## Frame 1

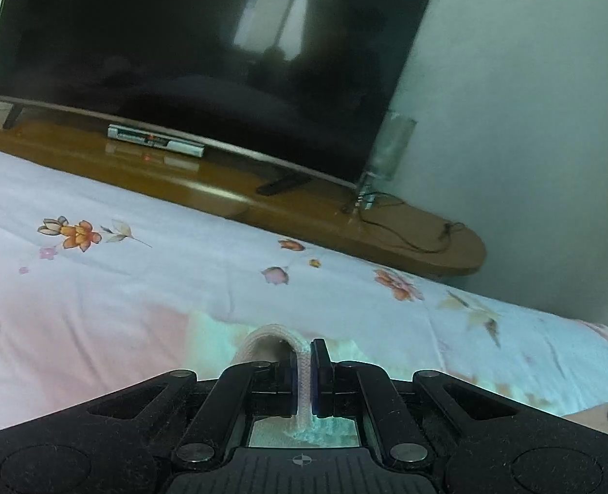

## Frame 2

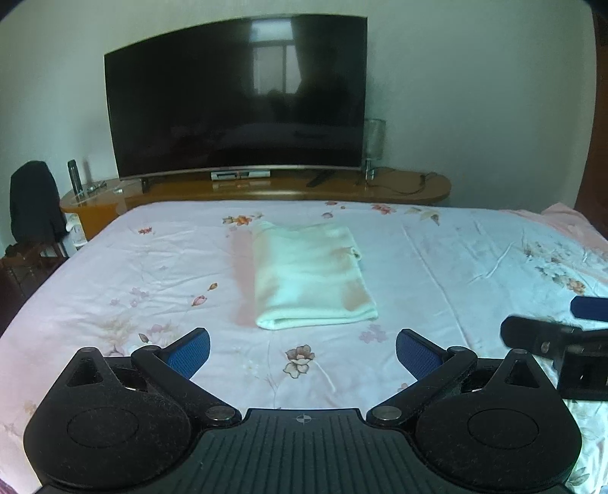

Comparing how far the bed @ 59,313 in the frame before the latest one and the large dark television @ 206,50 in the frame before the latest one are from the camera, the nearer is the bed.
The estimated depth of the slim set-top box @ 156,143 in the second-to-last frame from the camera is 88.4 cm.
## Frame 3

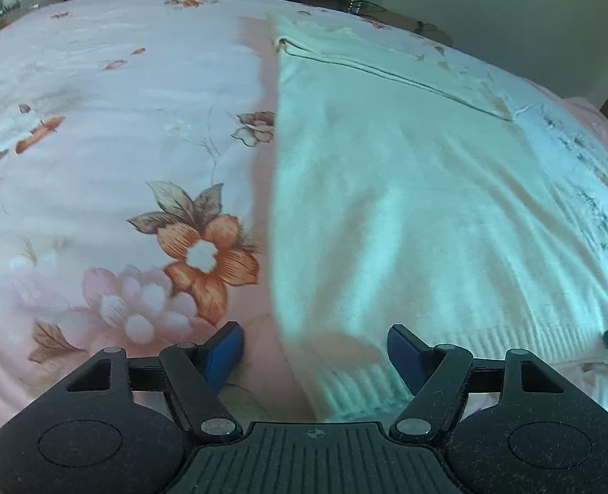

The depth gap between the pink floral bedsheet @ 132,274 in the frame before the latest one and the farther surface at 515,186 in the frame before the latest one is 89.7 cm.
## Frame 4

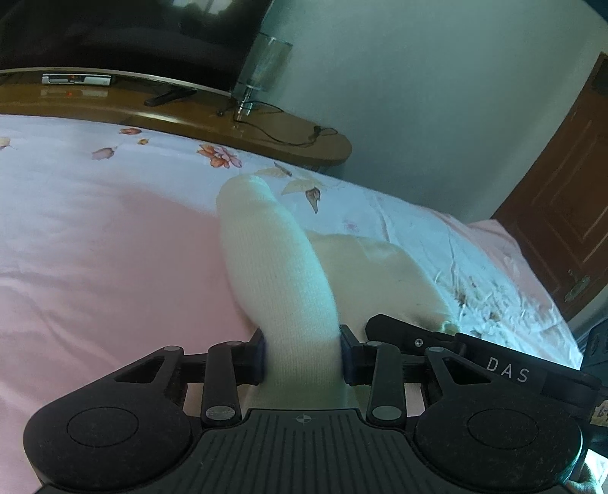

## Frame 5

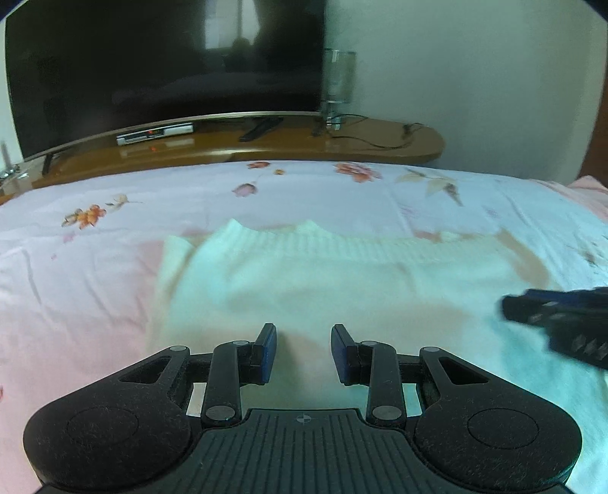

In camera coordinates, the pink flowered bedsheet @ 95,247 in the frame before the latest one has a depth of 20.1 cm.
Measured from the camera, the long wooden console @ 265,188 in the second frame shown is 120.3 cm away.
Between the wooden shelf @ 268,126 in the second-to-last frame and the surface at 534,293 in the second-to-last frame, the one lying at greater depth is the wooden shelf @ 268,126 in the second-to-last frame.
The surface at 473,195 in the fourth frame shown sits 151.0 cm from the camera.
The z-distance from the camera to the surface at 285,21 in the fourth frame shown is 76.0 cm.
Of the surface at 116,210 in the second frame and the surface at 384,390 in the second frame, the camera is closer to the surface at 384,390 in the second frame.
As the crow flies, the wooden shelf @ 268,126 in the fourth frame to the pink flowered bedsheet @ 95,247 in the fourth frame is 75.8 cm.
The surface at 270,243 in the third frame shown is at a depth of 19.0 cm.
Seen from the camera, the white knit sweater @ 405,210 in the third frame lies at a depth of 23.4 cm.
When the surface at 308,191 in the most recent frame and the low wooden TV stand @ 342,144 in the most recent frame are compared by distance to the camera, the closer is the surface at 308,191 in the most recent frame.
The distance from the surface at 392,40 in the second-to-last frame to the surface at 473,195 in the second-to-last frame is 107.0 cm.
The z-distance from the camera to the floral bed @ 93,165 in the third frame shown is 19.6 cm.
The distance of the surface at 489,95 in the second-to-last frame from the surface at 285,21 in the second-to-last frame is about 106.9 cm.
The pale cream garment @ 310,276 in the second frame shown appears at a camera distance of 48.3 cm.
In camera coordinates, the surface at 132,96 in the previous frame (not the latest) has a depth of 61.4 cm.
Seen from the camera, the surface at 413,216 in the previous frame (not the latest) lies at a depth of 57.5 cm.
